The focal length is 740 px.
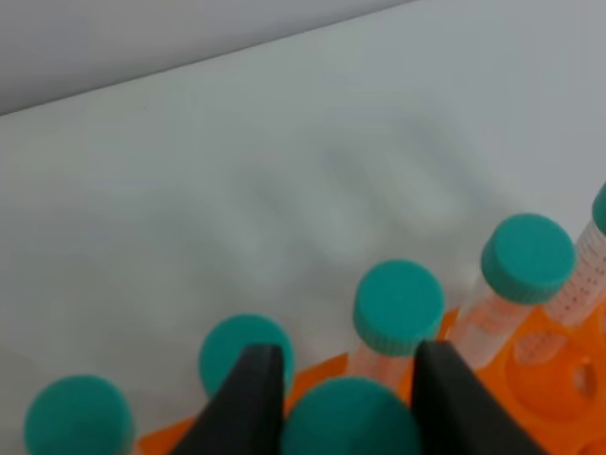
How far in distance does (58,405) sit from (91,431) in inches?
0.41

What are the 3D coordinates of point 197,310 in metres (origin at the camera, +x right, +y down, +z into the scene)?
(-0.045, 0.036, 0.323)

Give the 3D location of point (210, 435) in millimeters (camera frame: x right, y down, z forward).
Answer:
(-11, 25, 92)

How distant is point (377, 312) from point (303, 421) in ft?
0.286

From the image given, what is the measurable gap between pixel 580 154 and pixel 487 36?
89 millimetres

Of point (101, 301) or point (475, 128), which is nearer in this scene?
point (101, 301)

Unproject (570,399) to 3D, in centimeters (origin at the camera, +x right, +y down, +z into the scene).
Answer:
(8.8, 5.6, 24.5)

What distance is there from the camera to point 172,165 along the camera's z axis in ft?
1.192

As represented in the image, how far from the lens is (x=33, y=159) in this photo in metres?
0.362

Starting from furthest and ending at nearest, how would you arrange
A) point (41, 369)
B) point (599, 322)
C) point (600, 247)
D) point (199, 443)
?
1. point (41, 369)
2. point (599, 322)
3. point (600, 247)
4. point (199, 443)

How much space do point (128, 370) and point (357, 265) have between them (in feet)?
0.355

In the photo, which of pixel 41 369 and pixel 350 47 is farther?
pixel 350 47

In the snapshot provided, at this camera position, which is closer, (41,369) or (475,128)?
(41,369)

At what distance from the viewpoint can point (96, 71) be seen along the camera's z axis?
387 mm

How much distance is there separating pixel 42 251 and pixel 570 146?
0.255m

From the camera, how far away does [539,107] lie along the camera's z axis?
38.4 cm

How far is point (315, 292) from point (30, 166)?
14.8 cm

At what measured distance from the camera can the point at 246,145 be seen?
372 mm

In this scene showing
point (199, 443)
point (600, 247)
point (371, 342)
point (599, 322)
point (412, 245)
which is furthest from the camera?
point (412, 245)

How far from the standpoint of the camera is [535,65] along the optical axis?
1.304ft

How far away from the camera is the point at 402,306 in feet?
0.623

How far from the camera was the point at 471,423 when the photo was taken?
9.3cm

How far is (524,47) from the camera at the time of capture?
40.4cm
